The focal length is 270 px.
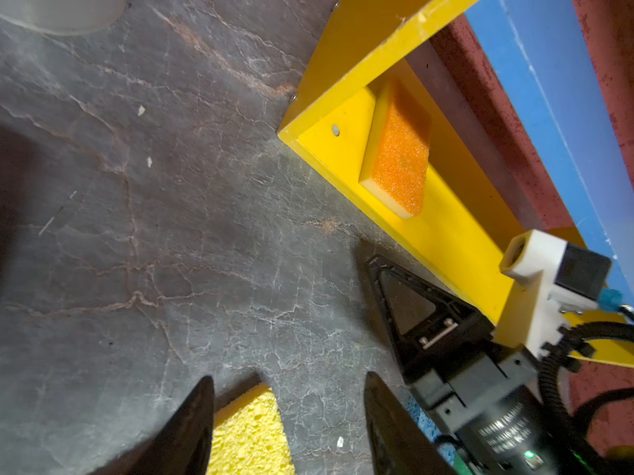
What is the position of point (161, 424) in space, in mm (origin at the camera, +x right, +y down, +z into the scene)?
(-84, 94, 136)

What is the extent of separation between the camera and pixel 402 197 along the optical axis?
258 millimetres

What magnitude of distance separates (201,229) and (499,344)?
0.200m

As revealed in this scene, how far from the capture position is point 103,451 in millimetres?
119

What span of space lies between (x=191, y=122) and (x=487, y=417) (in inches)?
9.92

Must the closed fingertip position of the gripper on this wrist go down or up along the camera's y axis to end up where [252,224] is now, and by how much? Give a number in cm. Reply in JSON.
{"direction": "up", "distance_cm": 5.9}

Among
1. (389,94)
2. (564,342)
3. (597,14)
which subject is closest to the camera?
(564,342)

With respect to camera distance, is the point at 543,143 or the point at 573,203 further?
the point at 573,203

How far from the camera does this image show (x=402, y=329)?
21.3cm

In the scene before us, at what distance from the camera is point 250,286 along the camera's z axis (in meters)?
0.180

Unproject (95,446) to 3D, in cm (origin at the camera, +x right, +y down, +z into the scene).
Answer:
(-10.6, 9.3, 11.7)

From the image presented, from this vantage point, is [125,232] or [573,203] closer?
[125,232]

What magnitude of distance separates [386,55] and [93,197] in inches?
6.51

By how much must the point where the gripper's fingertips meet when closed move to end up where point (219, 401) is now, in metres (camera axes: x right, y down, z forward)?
(-0.049, 0.043, 0.064)

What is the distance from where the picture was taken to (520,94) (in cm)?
14.0

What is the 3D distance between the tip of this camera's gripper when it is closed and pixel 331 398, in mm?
139

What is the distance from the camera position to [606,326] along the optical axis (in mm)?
187

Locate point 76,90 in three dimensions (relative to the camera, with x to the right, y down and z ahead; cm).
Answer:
(-12.8, -7.3, 12.8)

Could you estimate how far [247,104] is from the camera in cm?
19.7

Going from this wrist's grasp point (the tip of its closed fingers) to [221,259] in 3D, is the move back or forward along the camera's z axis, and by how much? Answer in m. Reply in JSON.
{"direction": "forward", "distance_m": 0.075}

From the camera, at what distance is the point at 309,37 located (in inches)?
9.80

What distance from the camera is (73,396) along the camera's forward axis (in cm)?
11.4

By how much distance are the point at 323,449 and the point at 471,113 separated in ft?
1.693

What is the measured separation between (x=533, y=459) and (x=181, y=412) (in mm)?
201

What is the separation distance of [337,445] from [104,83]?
0.910ft

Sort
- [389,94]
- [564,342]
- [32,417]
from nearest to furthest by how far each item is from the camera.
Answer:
[32,417] < [564,342] < [389,94]
